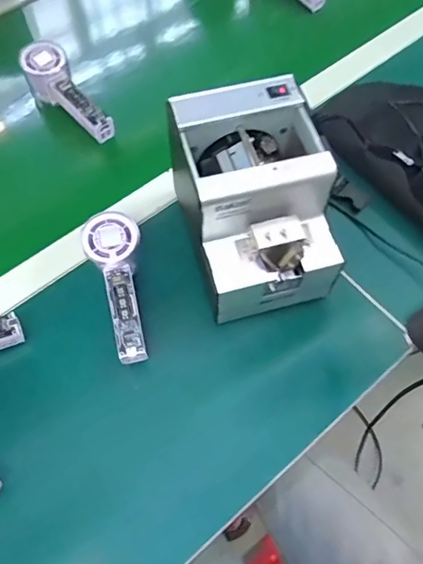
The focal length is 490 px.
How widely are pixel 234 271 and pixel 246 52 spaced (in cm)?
148.3

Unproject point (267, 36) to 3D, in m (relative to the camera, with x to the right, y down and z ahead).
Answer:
(0.189, -0.830, 1.648)

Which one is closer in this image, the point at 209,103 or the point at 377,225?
the point at 209,103

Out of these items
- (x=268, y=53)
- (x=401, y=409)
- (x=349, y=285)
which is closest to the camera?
(x=349, y=285)

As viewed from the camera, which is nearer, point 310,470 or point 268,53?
point 310,470

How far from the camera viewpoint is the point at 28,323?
1.682ft

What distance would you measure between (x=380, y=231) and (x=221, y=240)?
21.1cm

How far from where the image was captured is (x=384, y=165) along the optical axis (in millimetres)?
578

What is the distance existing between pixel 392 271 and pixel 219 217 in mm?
240

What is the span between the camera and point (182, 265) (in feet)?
1.890

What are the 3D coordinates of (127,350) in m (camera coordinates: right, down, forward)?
(-0.080, 0.064, 0.463)

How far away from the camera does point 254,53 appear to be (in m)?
1.700

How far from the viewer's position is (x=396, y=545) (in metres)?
0.562

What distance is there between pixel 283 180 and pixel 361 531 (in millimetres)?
424

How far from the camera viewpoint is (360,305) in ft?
1.734

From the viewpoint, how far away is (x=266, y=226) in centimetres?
43.8

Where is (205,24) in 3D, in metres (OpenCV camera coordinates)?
(-0.020, -0.874, 1.655)

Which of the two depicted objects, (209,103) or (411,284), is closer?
(209,103)

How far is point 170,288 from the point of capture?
58.0 centimetres

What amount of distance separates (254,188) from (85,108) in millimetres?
313

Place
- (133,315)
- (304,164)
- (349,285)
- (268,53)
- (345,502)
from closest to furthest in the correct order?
(304,164) < (133,315) < (349,285) < (345,502) < (268,53)

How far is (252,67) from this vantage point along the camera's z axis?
1.741m

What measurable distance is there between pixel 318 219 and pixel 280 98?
0.118 meters
